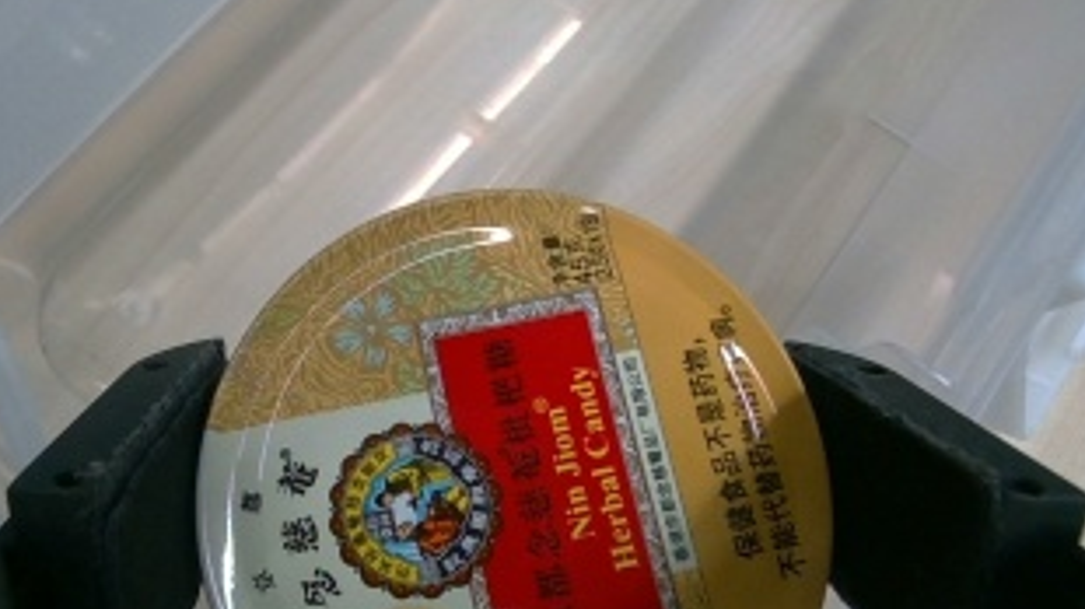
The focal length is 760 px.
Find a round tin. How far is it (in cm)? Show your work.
Location: (519, 495)
Edges: (201, 474), (824, 474)
Span in pixels = 824 - 201 = 623 px
True span ≈ 6.6 cm
Depth = focal length * true span / span in pixels = 760 * 6.6 / 623 = 8.1 cm
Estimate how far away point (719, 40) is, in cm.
24.3
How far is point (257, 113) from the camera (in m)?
0.233
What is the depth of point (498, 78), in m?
0.237
